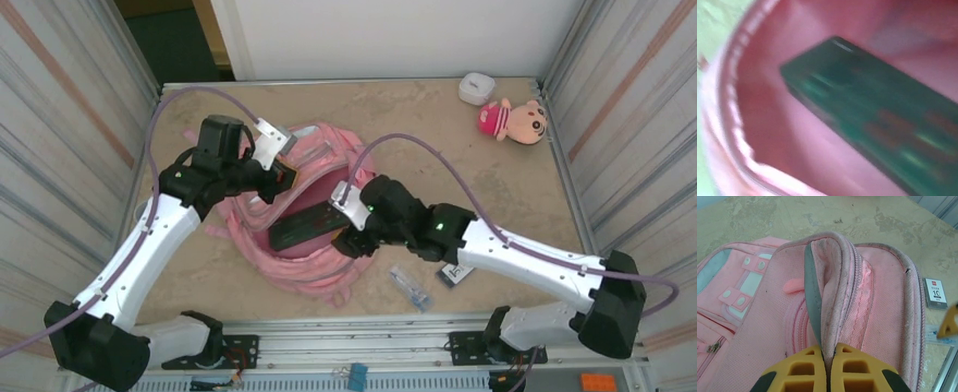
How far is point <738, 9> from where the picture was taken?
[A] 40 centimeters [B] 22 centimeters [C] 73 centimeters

A

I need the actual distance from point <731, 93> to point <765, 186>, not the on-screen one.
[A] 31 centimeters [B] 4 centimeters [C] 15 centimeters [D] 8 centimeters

D

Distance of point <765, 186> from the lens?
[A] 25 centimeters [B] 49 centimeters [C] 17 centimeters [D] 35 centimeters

C

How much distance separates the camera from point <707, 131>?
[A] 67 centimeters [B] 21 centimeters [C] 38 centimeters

B

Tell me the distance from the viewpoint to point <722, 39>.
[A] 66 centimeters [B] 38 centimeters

B

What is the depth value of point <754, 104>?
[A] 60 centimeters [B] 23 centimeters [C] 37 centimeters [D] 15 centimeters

B

